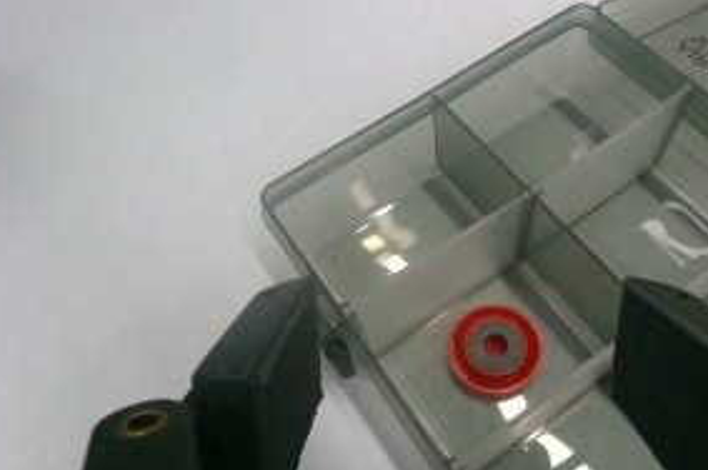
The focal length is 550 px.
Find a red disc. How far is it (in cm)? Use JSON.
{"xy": [494, 346], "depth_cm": 17.4}
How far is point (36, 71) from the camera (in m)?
0.25
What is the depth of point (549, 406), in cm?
15.3
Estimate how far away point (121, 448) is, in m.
0.06
